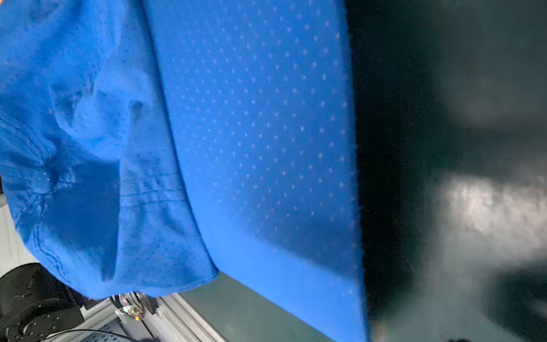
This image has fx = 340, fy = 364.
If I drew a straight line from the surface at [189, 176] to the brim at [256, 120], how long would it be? 59 millimeters
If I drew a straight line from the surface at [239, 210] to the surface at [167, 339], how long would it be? 399 millimeters
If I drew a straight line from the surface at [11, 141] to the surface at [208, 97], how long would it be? 153 millimeters
